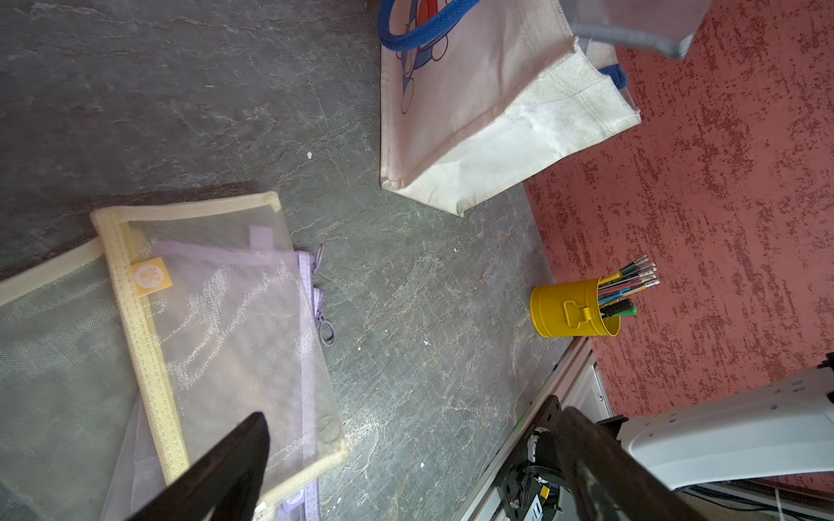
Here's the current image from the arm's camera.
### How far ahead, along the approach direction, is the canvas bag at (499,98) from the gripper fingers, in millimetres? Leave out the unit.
227

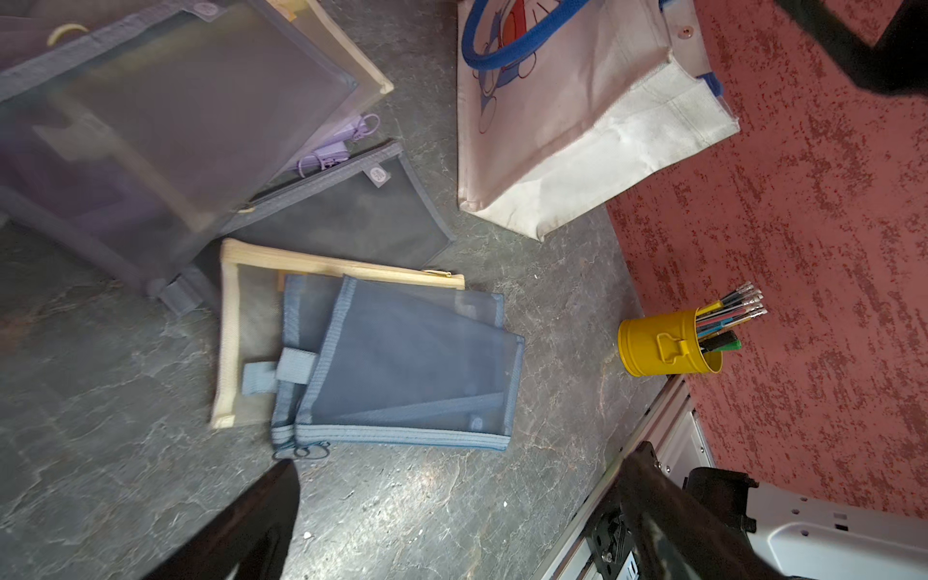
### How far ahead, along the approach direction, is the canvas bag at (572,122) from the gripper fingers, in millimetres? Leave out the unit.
257

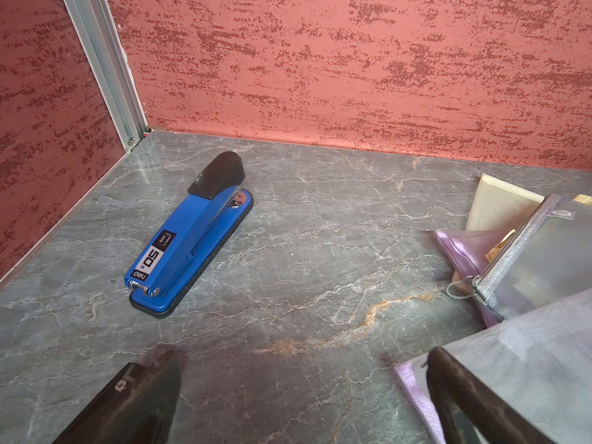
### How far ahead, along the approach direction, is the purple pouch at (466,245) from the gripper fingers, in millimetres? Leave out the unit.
148

